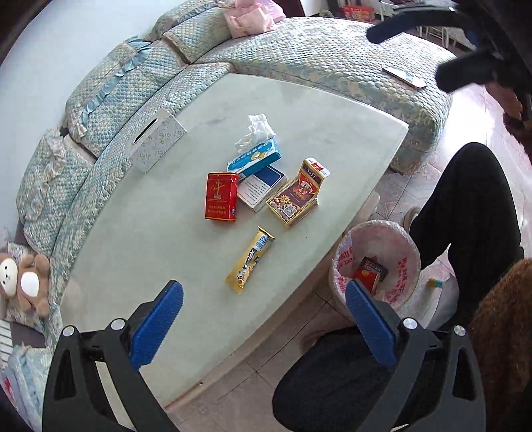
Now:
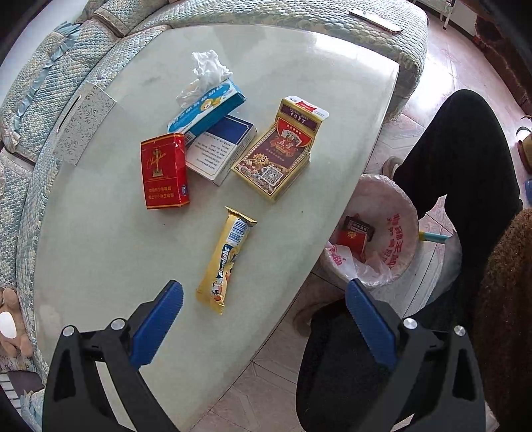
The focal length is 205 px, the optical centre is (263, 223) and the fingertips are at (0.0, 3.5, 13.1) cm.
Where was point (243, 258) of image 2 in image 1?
[262, 261]
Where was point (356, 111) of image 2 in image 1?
[362, 167]
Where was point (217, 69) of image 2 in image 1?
[265, 129]
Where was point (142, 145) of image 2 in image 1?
[208, 175]
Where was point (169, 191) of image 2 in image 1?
[223, 210]
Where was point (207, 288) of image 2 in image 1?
[234, 274]
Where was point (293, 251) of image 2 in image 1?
[297, 261]
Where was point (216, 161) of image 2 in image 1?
[256, 196]
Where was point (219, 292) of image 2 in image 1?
[242, 278]
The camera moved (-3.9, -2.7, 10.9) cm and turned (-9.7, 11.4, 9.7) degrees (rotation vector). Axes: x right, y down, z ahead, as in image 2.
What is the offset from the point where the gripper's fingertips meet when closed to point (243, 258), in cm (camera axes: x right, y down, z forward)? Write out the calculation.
In image 1: (262, 261)
Lens distortion: small
Without the rotation = (262, 261) rotated by (9.7, -11.4, -9.7) degrees = (225, 229)
Parallax in y = 229 - 258 = -29 px
Pixels from centre = 229 - 223 = 6 px
Depth = (focal length · move down - pixels from centre · move ahead) / parallax = (205 · (-2.7) - 6 · 10.9) / (-29) = (-553.5 - 65.4) / (-29) = -618.9 / (-29) = 21.3 cm
Right of the camera ≈ -2.1 cm
Down from the camera ≈ 3.8 cm
From the fingertips = (right, down, depth) - fingertips = (-2.1, 3.8, 21.3) - (0.0, 3.5, 13.1) = (-2.1, 0.3, 8.2) cm
Between the fingers? no
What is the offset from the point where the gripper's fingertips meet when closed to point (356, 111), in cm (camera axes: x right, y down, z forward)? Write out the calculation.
In image 1: (362, 167)
Lens distortion: too large to triangulate
Depth ≈ 22.0 cm
Right of the camera ≈ 12.3 cm
Down from the camera ≈ -14.7 cm
From the fingertips = (right, down, depth) - fingertips = (12.3, -14.7, 22.0) - (0.0, 3.5, 13.1) = (12.3, -18.2, 8.9) cm
Between the fingers? no
